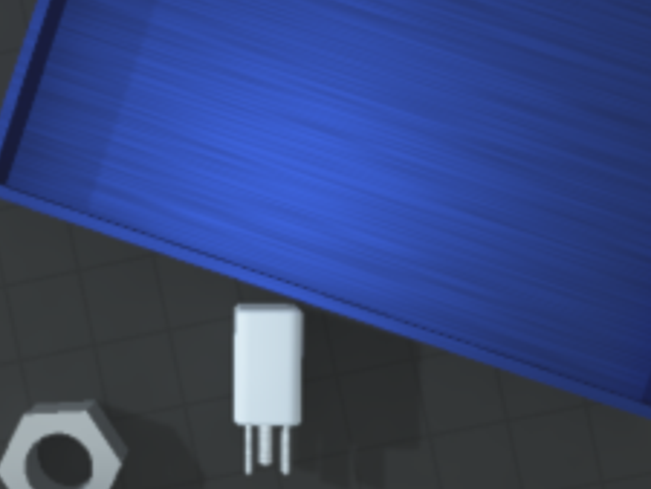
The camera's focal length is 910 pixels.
Less than 15 cm from the camera: is that where the point at (235, 484) is?
[A] No
[B] Yes
=> [A]
The tray at (420, 50) and the charger at (267, 371): distance?
[A] 23 cm
[B] 13 cm
=> [B]
Is the charger at (267, 371) less than 40 cm away from where the picture was taken?
[A] No
[B] Yes
=> [B]
What depth does the camera see the point at (426, 192) at?
[A] 108 cm
[B] 60 cm
[C] 34 cm
[D] 19 cm
=> [C]
Please give distance of the point at (235, 484) from the point at (510, 484).
[A] 21 cm
[B] 10 cm
=> [B]
